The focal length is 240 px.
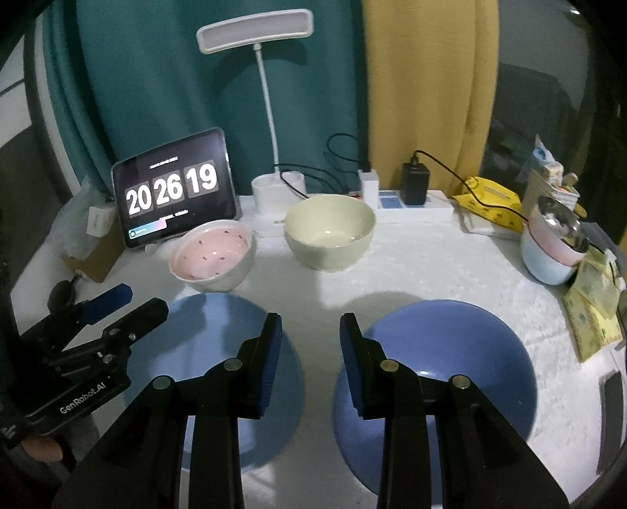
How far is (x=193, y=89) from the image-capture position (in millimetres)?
340

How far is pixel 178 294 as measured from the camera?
0.321 metres

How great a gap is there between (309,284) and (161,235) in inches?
11.86

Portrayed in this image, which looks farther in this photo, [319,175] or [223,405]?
[319,175]

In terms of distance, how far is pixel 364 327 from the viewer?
10.44 inches

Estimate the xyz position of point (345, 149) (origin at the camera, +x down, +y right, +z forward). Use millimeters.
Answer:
(-201, 66, 424)

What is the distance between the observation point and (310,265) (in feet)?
1.085

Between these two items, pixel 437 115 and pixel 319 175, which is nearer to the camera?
pixel 437 115

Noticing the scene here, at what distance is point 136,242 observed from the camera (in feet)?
1.266

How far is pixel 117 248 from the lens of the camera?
386mm

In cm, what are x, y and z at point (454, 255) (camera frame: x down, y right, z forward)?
(0.0, 22.3, 32.7)

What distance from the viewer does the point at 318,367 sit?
0.237m

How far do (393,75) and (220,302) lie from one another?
0.394 metres

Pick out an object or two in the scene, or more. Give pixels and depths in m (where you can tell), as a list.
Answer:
- tablet clock (174, 192): 0.386 m
- small pot (552, 247)
- pale green bowl (329, 231): 0.383 m
- darker blue bowl (439, 372): 0.199 m
- power strip (439, 210): 0.377 m
- light blue plate (212, 352): 0.247 m

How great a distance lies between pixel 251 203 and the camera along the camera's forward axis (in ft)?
1.545

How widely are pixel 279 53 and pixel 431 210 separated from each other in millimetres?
363

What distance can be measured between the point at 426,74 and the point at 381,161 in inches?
7.03

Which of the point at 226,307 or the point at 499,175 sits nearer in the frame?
the point at 226,307
